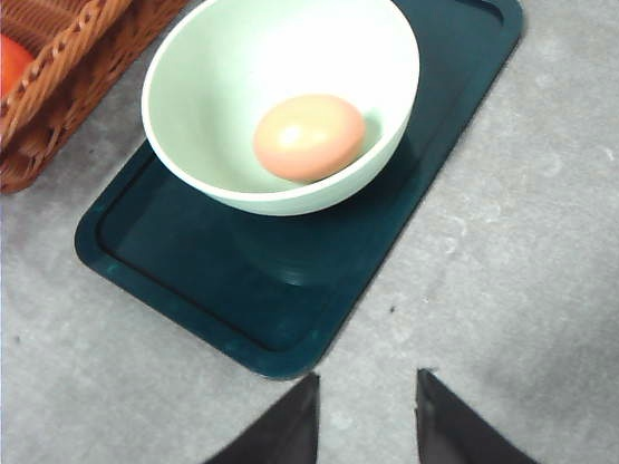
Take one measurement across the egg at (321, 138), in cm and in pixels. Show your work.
Actual size ≈ 5.6 cm
Opposite edges: (253, 138), (364, 138)
Apparent size = 364 − 253 = 111 px
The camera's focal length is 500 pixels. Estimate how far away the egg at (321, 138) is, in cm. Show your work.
Distance from the camera = focal length × actual size / apparent size = 500 × 5.6 / 111 = 25.2 cm
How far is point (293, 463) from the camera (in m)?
0.092
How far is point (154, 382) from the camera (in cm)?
25.8
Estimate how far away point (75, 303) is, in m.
0.278
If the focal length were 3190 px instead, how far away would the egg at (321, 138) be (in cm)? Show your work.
Distance from the camera = focal length × actual size / apparent size = 3190 × 5.6 / 111 = 160.9 cm
